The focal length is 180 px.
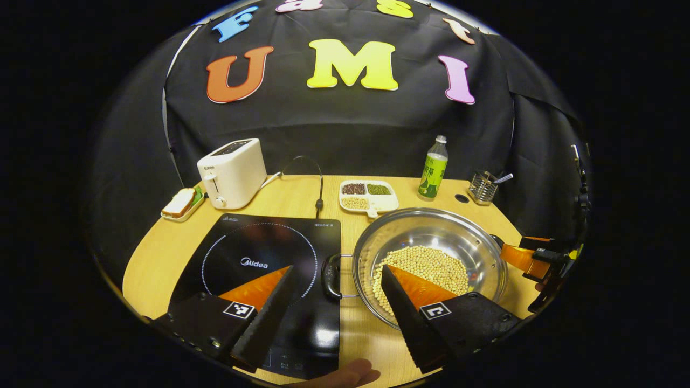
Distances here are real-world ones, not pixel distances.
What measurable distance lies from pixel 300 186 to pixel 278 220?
202mm

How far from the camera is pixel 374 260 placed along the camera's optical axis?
0.789 ft

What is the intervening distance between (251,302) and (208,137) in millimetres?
744

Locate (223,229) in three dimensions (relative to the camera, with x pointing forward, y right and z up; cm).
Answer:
(26.5, -22.9, -7.0)

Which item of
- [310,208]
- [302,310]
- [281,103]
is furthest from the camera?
[281,103]

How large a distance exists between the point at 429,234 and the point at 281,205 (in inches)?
13.28

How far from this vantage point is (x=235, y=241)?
0.24 m

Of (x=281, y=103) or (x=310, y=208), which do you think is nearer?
(x=310, y=208)

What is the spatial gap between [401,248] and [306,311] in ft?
0.61

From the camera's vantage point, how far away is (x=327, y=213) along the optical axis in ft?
1.24

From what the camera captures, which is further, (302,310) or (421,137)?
(421,137)

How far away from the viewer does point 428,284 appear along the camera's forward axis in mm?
103

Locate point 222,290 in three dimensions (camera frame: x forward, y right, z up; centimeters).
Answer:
(15.8, -16.8, -14.6)

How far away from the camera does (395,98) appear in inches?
19.71

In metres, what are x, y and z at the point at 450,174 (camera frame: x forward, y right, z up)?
(0.646, 0.467, 0.110)

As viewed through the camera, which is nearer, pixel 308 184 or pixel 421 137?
pixel 308 184

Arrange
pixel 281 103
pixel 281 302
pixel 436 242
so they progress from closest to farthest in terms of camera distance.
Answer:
pixel 281 302, pixel 436 242, pixel 281 103

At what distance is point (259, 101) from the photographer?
0.48 m

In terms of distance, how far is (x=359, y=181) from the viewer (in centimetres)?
48.2

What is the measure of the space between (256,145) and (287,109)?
0.20 m

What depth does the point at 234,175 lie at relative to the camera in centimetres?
33.8

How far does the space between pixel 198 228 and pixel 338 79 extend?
2.179ft

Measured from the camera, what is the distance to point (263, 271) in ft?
0.67
